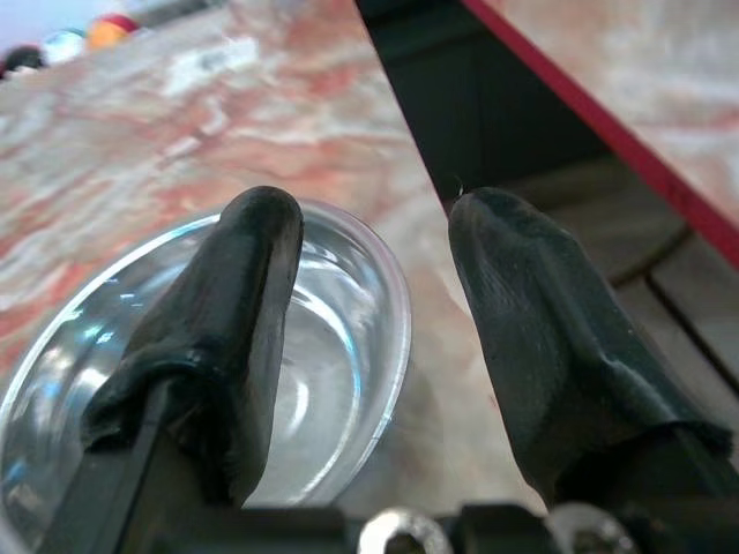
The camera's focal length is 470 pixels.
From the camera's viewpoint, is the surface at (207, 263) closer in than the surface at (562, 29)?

yes

